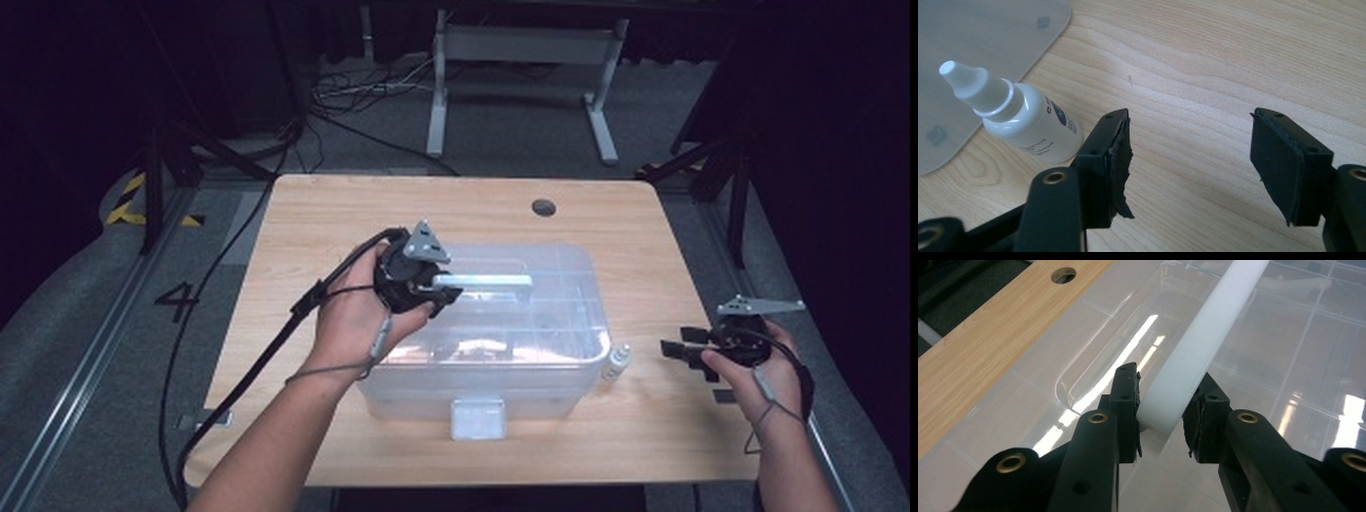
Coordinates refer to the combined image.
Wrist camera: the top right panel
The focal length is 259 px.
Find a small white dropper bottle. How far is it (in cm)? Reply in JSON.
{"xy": [1026, 119], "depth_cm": 12.2}
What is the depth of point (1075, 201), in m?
0.057
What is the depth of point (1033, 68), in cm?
20.3
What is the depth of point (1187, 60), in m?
0.184
